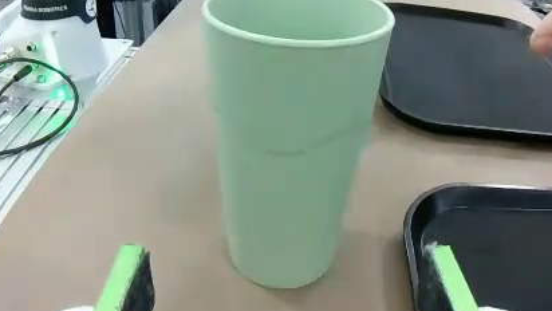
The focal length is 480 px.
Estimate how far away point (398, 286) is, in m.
0.278
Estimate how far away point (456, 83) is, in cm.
50.5
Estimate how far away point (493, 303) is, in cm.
26.0
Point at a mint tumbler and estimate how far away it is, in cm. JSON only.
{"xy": [295, 46], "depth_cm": 18.1}
